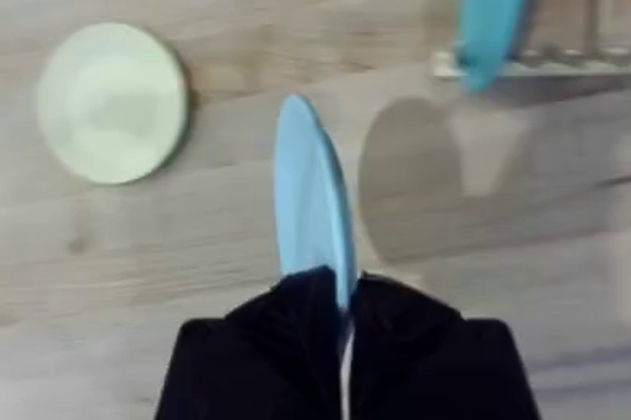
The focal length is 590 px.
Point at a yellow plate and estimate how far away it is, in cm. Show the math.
Pixel: (111, 86)
Opposite edges: (112, 24), (112, 182)
Span in the image = 182 − 24 = 158 px
Physical span ≈ 11.3 cm
Distance = focal length × physical span ÷ span in the image = 590 × 11.3 ÷ 158 = 42.2 cm
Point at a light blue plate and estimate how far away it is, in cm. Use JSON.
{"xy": [480, 2], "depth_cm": 34.3}
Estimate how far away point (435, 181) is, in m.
0.40
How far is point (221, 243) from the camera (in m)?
0.43
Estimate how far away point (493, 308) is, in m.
0.41
